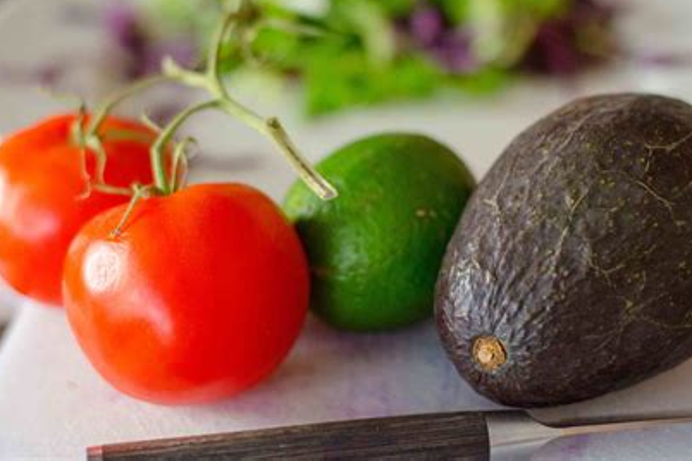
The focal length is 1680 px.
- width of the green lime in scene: 60 millimetres
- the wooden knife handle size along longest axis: 107 millimetres
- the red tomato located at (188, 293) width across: 66 millimetres
